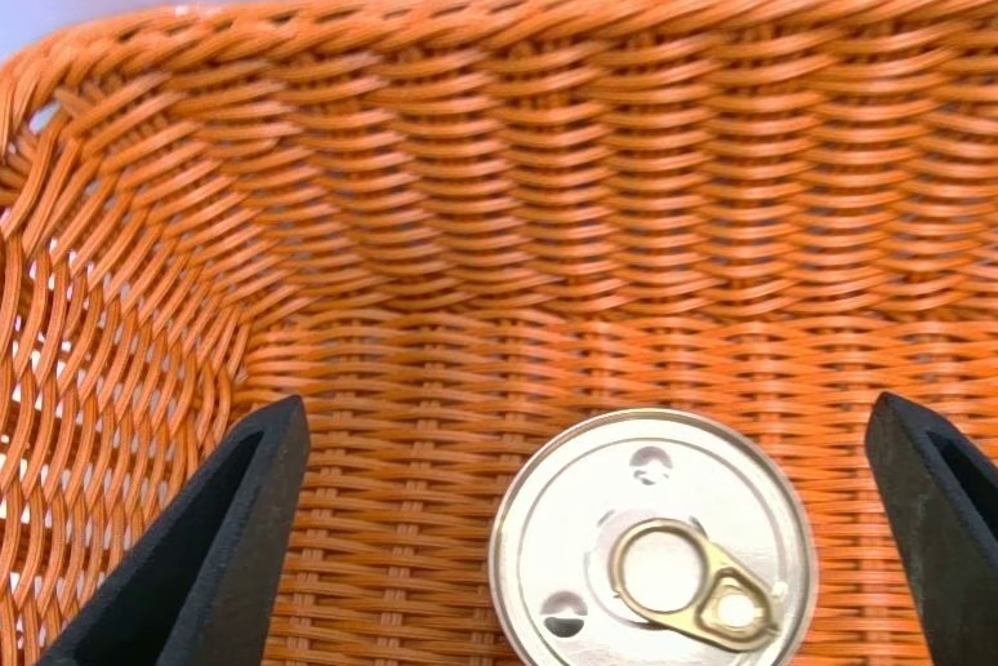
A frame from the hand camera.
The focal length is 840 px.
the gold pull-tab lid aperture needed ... 2 cm
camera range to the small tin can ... 19 cm
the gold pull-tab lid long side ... 4 cm
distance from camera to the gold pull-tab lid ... 18 cm
